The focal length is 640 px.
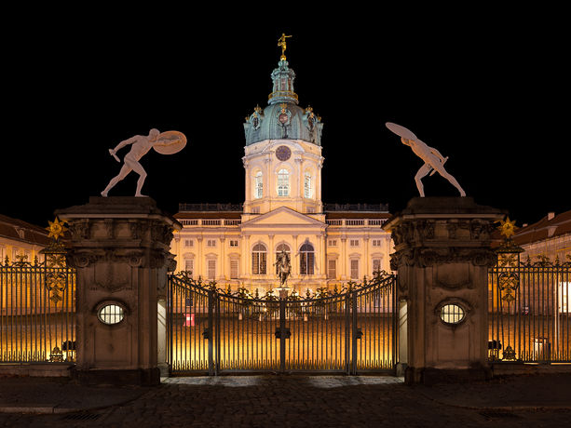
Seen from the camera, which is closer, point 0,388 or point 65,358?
point 0,388

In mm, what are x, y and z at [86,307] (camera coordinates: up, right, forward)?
(-1881, -4006, 12837)

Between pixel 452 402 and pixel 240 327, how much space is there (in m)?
21.8

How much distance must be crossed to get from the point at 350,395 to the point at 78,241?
240 inches

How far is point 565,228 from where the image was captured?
175 ft

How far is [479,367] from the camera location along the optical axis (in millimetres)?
12958

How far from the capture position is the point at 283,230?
227 ft

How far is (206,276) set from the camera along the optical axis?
236 feet

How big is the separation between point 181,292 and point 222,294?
3.23 ft

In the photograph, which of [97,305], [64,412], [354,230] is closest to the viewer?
[64,412]

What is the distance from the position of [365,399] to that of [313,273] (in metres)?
58.1

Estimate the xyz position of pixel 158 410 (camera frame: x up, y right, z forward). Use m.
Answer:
(-3.21, -2.07, 10.44)

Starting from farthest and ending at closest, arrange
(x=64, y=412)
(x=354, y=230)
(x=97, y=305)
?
(x=354, y=230), (x=97, y=305), (x=64, y=412)

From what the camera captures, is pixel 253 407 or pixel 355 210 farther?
pixel 355 210

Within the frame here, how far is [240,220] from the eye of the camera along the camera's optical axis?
7149 cm

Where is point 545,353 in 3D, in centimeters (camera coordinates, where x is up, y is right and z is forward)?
(-332, 620, 1529)

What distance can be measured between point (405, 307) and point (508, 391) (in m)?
2.93

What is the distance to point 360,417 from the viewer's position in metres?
9.94

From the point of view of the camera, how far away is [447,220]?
12919mm

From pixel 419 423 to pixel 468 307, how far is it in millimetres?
4037

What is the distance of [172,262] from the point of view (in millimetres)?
14738

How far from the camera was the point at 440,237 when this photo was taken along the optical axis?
13006 millimetres

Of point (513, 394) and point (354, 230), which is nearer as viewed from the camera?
point (513, 394)
